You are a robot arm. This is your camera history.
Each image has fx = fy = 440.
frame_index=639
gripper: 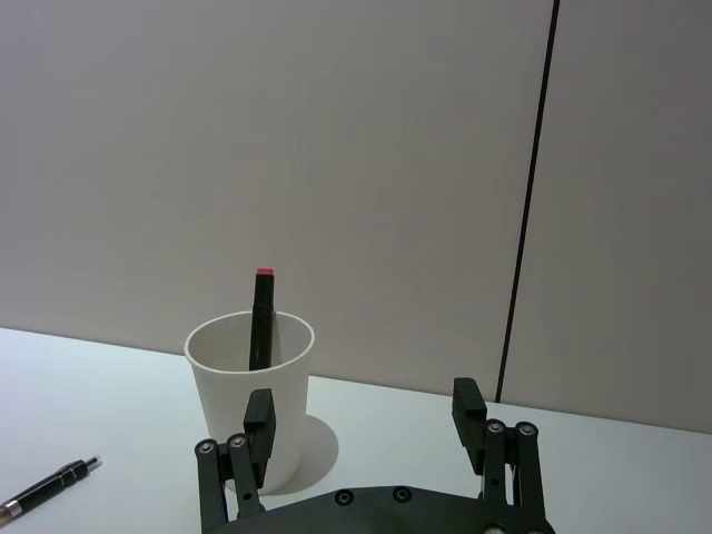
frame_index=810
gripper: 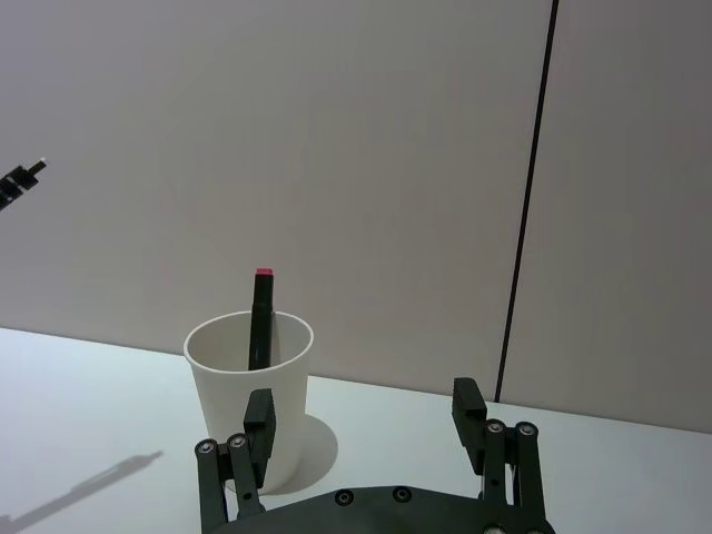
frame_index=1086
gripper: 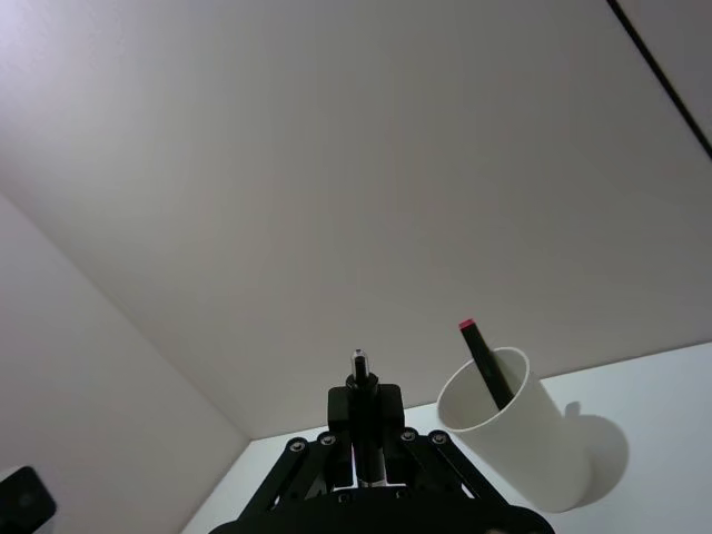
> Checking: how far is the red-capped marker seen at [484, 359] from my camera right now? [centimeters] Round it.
36 cm
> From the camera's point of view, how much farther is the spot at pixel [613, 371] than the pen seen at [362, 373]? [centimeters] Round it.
25 cm
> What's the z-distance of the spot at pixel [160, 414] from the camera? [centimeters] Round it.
80 cm
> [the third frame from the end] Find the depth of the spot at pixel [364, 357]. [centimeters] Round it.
43 cm
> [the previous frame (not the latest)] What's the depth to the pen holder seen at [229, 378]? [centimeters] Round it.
26 cm
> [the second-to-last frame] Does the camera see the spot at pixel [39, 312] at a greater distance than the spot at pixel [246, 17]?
yep
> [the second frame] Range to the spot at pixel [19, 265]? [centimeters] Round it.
50 cm
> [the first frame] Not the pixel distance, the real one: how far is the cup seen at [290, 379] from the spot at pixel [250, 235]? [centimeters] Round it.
19 cm
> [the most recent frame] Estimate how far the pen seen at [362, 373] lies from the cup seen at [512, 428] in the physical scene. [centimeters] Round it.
20 cm
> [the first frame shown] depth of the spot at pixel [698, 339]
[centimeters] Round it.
34 cm
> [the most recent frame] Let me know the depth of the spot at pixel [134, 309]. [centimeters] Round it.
88 cm
